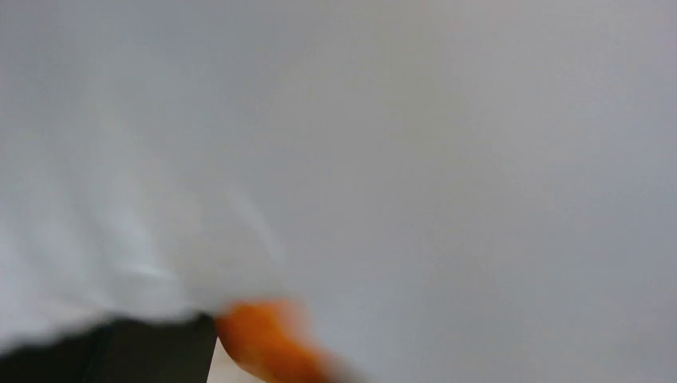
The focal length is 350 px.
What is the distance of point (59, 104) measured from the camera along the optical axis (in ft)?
0.582

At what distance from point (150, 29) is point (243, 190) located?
10.3 centimetres

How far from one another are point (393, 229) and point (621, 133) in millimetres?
160

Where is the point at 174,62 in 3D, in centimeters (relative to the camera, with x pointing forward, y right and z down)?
(18.6, -8.8, -7.2)

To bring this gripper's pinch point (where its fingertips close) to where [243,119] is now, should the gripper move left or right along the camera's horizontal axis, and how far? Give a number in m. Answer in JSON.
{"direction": "left", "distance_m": 0.046}

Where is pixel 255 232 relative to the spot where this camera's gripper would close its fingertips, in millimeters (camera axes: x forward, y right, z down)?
(30, -37, 2)

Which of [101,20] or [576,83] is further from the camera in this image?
[576,83]

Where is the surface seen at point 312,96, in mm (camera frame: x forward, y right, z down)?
(193, -13, -55)

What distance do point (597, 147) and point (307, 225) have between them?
18.3 cm

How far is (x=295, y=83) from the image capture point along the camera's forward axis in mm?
193

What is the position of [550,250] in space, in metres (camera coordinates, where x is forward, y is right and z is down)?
(0.198, 0.124, 0.032)

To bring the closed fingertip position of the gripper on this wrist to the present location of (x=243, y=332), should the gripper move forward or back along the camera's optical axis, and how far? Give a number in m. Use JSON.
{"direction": "back", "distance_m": 0.063}

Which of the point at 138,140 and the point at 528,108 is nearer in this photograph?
the point at 138,140

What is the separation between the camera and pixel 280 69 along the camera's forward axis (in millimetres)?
193

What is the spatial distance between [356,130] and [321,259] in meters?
0.074

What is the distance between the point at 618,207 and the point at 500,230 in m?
0.079

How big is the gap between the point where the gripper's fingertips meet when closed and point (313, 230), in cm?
3.4

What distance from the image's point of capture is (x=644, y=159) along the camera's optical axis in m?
0.212

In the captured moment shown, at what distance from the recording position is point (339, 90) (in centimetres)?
19.5

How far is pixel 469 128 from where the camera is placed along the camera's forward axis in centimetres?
20.1

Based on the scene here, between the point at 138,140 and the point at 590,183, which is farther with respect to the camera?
the point at 590,183

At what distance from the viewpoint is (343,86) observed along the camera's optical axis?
0.642 ft

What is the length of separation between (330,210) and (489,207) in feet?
0.299

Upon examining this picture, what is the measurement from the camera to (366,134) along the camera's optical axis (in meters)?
0.194

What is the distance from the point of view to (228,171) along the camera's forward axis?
18.3 cm
